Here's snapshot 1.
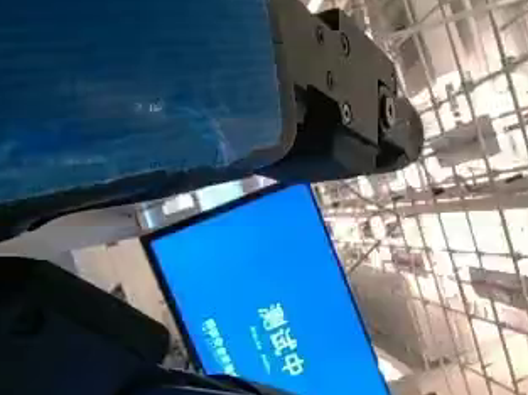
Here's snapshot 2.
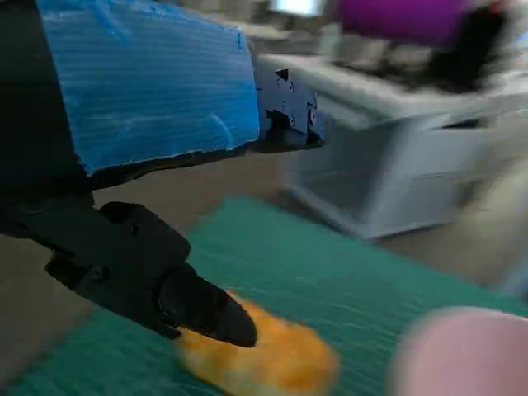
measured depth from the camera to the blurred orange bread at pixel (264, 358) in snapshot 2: 0.6 ft
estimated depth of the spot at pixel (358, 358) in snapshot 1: 4.4 ft
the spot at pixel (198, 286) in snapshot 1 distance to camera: 4.3 ft
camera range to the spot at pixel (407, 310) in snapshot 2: 1.1 ft
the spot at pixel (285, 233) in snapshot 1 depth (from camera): 4.4 ft
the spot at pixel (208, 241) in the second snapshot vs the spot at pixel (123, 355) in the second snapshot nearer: The spot at pixel (123, 355) in the second snapshot
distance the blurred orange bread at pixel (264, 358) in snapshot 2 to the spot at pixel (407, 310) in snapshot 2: 0.7 ft
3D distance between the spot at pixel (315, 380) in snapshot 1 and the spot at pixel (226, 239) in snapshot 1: 1.1 ft
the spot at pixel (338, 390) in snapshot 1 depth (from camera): 4.3 ft
